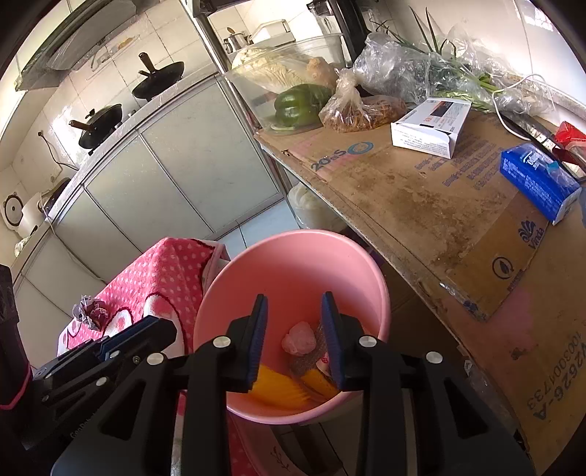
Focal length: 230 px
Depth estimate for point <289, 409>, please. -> 20.0 cm
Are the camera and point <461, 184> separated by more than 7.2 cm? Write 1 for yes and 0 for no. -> 1
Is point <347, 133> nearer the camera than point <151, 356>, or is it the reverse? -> Point <151, 356>
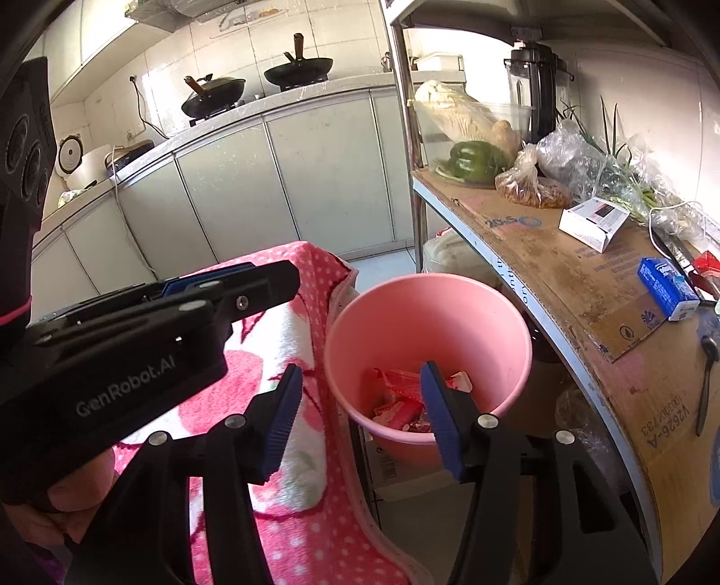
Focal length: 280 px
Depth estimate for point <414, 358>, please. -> 43.3 cm
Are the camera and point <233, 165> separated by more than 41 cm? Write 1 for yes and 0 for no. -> 1
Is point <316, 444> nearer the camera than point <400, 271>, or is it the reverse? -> Point <316, 444>
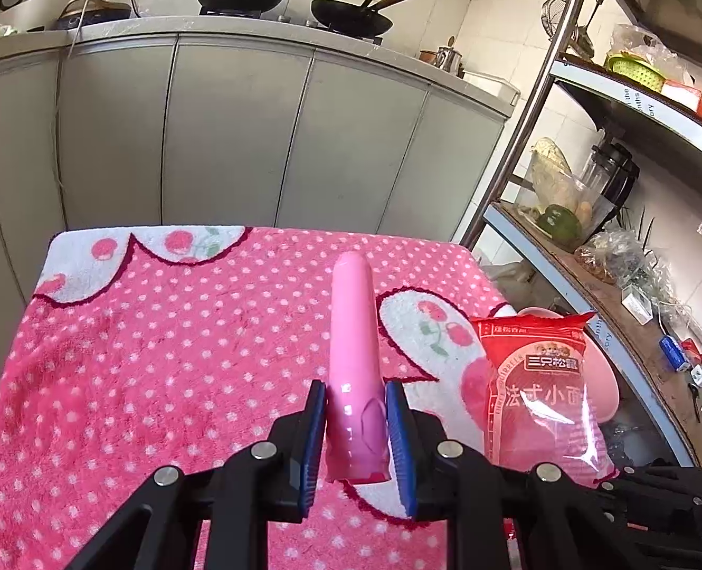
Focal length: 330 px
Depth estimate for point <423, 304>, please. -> 33.4 cm
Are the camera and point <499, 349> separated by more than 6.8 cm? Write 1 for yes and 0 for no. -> 1
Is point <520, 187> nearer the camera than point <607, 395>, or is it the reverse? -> Point <607, 395>
